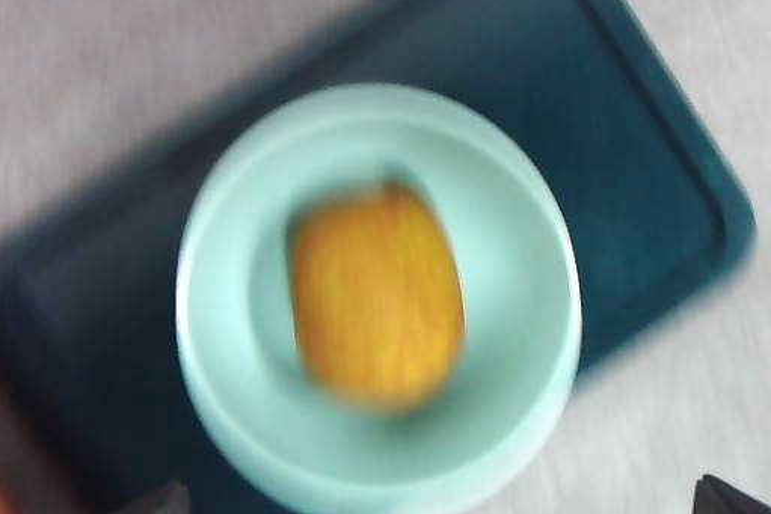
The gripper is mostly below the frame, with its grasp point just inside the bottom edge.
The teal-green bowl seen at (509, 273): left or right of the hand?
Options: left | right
right
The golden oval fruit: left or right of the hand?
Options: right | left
left
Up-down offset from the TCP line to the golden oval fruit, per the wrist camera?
0.5 cm up
